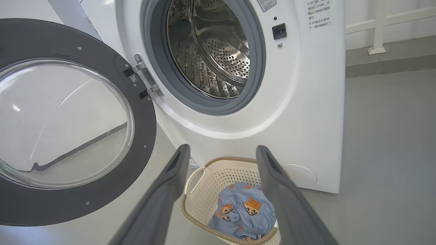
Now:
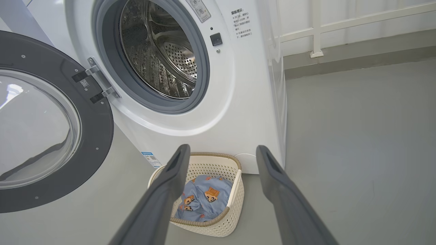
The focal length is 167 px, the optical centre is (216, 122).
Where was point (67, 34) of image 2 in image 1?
[116, 31]
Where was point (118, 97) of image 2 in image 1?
[161, 95]
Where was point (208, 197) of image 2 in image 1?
[248, 209]
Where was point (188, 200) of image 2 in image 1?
[226, 209]
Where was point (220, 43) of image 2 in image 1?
[284, 35]
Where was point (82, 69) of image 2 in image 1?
[130, 66]
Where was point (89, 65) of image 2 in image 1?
[135, 62]
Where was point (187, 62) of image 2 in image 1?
[229, 58]
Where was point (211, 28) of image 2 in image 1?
[274, 18]
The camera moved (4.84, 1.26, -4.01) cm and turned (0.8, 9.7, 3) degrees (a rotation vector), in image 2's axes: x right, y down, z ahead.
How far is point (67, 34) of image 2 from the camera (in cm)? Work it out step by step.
In image 1: (116, 31)
Lens distortion: too large to triangulate
Estimated depth: about 41.9 cm
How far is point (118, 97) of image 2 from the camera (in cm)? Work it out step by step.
In image 1: (161, 95)
Lens distortion: small
With the camera's turn undone = (161, 95) rotated by (-0.8, -9.7, -3) degrees = (126, 99)
Shift in x = 126 - 118 = 8 px, too small to triangulate
Estimated depth: about 53.5 cm
